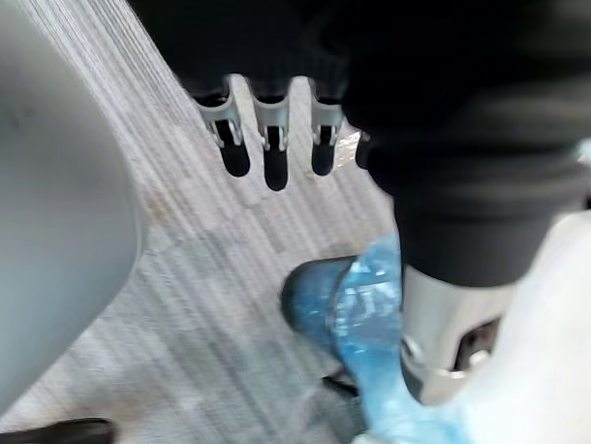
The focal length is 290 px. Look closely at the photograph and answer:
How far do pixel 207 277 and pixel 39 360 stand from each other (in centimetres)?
40.7

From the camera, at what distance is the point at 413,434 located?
11.15 inches

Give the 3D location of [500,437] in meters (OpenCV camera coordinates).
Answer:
(0.276, 0.290, 0.371)

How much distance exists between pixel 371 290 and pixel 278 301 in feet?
1.022

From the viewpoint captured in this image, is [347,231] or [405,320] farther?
[347,231]

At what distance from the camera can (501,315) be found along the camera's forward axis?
2.38 inches

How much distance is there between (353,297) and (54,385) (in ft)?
1.581

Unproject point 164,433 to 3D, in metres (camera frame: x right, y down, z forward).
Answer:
(-0.233, 0.377, 0.519)

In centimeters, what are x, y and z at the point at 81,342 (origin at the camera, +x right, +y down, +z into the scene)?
(-34.4, 19.5, 48.3)

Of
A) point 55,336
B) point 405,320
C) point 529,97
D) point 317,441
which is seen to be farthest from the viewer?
point 317,441

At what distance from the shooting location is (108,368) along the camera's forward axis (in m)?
0.495

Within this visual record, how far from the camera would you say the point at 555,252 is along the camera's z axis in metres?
0.528

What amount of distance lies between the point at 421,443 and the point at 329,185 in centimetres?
56.5

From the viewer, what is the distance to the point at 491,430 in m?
0.377

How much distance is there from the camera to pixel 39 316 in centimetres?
16.6

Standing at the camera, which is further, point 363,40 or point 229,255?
point 229,255

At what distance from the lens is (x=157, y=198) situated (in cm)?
56.3

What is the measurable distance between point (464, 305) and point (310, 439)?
753mm

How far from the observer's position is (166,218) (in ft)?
1.858

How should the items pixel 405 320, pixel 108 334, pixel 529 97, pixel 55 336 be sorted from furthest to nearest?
pixel 108 334
pixel 55 336
pixel 405 320
pixel 529 97

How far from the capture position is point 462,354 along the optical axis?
0.066 metres

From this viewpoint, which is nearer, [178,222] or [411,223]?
[411,223]

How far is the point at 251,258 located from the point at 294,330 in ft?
0.624
